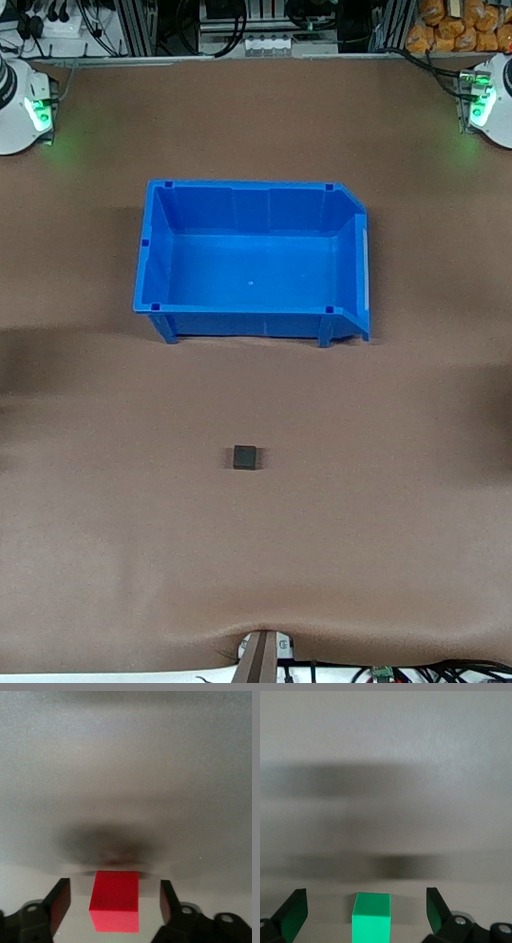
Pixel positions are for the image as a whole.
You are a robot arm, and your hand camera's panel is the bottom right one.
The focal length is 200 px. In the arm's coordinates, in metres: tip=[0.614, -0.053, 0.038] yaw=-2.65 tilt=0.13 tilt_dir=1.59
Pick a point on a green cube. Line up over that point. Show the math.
Green cube: pixel (372, 911)
Where the gripper would land: (371, 869)
Gap right in the image ≈ 0.002 m
Gap up in the image ≈ -0.030 m
Image right, in the arm's axes = (cos(yaw), sin(yaw)) = (cos(-2.65), sin(-2.65)) = (-0.882, -0.472)
Image up, in the arm's axes = (-sin(yaw), cos(yaw)) = (0.472, -0.882)
Move = gap right * image right + gap up * image up = 0.002 * (-0.882, -0.472) + (-0.030) * (0.472, -0.882) = (-0.016, 0.026) m
Goal = tip + move = (0.614, -0.053) + (-0.016, 0.026) = (0.598, -0.027) m
Length of the move = sqrt((-0.016)^2 + 0.026^2) = 0.031 m
Lined up already (within 0.02 m)? 0.031 >= 0.02, so no
